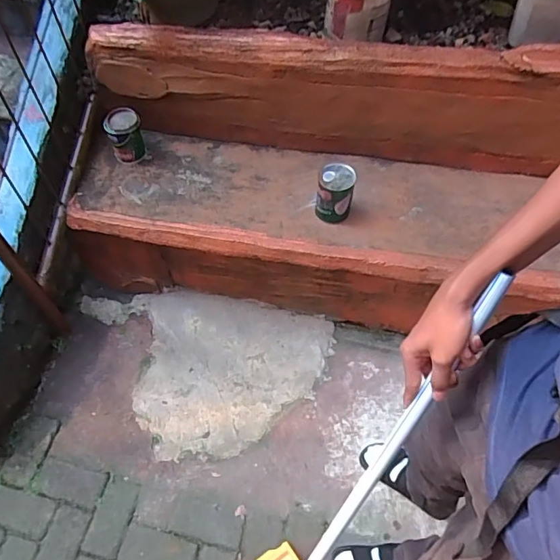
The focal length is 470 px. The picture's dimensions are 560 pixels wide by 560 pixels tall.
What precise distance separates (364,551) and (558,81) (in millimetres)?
1293

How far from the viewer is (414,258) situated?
1.326 meters

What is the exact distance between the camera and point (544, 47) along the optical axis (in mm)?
1222

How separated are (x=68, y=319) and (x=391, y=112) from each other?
1.243m

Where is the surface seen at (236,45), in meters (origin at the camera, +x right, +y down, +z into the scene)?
(-0.123, -0.653, 1.339)

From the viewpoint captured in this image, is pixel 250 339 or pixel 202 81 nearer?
pixel 202 81

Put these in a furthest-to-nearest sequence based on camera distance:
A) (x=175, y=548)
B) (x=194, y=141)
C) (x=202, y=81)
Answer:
1. (x=194, y=141)
2. (x=202, y=81)
3. (x=175, y=548)

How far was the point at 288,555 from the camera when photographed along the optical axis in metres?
1.234

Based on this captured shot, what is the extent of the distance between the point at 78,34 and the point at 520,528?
167.8 cm

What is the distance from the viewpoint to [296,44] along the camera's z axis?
1332mm

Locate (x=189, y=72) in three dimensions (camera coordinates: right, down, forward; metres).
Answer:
(-0.268, -0.611, 1.407)

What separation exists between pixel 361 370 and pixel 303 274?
389 mm

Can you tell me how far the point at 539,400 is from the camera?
444 mm

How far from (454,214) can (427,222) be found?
0.078 meters

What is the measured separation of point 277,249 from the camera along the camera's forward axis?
1.364 metres

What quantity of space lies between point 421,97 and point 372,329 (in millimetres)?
726

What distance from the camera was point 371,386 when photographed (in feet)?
5.022

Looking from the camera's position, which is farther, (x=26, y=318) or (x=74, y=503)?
(x=26, y=318)

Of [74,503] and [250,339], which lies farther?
[250,339]

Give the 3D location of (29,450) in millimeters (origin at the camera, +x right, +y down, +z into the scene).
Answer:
(-767, 522, 1375)

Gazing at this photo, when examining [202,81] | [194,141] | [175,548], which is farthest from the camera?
[194,141]

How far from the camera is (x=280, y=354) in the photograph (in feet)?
5.173

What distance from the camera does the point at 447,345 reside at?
517mm
